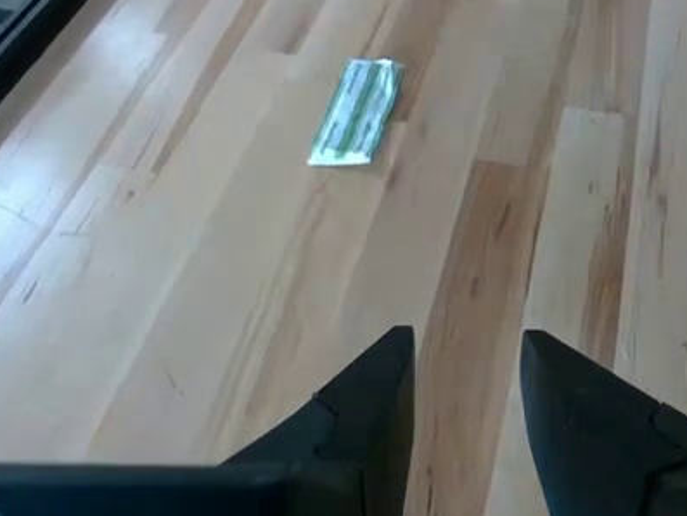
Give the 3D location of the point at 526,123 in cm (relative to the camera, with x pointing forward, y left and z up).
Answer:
(31.9, -10.8, 7.9)

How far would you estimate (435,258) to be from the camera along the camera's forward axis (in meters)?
0.286

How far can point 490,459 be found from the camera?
0.231 meters

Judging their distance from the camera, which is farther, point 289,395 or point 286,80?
point 286,80

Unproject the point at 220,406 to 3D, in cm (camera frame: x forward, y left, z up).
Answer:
(27.0, 5.6, -6.9)

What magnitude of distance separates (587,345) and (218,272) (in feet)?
0.625

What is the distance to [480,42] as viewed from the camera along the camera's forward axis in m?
0.362

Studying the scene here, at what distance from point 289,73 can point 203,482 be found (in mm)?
370

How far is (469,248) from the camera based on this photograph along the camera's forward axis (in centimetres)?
28.4

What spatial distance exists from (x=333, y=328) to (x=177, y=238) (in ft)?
0.355

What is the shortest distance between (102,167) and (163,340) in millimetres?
132

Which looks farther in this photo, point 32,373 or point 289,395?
point 32,373

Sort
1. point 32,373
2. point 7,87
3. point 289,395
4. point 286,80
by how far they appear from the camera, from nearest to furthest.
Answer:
point 289,395 → point 32,373 → point 286,80 → point 7,87

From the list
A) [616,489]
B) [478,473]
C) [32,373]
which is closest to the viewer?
[616,489]

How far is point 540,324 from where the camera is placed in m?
0.256

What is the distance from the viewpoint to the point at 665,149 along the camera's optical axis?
291 millimetres

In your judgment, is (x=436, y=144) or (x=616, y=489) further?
(x=436, y=144)

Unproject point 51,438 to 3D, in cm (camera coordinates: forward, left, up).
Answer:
(28.0, 13.4, -8.4)

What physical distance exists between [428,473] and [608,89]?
0.247 meters

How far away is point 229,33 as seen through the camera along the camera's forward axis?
1.349 ft

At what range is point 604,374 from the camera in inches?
3.13

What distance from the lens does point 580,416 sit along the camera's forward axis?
74mm

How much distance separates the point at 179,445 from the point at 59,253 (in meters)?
0.140
